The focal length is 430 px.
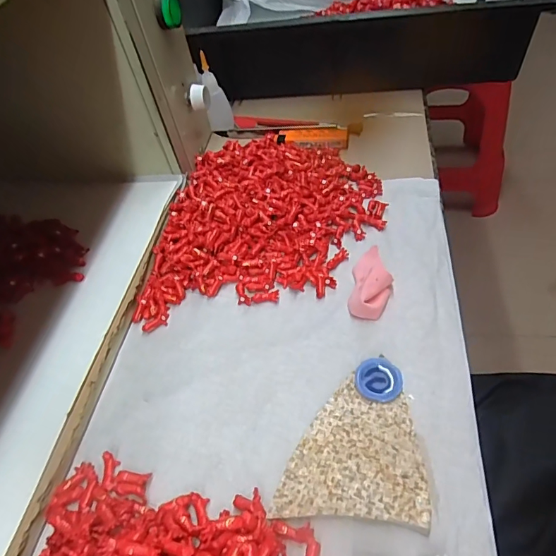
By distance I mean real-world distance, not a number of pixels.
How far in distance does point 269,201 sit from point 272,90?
0.217 m

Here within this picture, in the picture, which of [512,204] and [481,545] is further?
[512,204]

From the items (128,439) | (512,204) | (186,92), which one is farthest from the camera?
(512,204)

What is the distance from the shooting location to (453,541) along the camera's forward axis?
22.8cm

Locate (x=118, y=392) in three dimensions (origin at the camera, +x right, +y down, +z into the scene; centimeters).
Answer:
(-11.3, 8.1, 30.8)

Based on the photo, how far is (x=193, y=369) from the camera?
314mm

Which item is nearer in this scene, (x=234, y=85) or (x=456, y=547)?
(x=456, y=547)

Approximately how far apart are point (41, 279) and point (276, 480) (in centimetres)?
24.8

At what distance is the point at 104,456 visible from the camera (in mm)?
276

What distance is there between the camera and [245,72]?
1.715 feet

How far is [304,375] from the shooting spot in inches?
11.84

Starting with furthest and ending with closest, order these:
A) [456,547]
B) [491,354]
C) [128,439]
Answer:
1. [491,354]
2. [128,439]
3. [456,547]

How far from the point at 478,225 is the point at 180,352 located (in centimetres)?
129.1

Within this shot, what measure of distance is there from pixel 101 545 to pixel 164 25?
0.395m

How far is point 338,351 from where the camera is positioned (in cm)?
30.8

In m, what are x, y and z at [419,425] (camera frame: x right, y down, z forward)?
(0.088, 0.092, 0.270)

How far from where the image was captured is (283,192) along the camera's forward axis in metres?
0.400

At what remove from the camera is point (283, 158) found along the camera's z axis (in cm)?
43.8

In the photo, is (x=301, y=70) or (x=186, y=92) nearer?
(x=186, y=92)

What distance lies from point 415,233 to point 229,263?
161mm

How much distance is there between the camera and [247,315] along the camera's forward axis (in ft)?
1.119

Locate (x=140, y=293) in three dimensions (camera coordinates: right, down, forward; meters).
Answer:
(-0.112, 0.012, 0.353)

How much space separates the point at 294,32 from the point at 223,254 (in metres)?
0.275
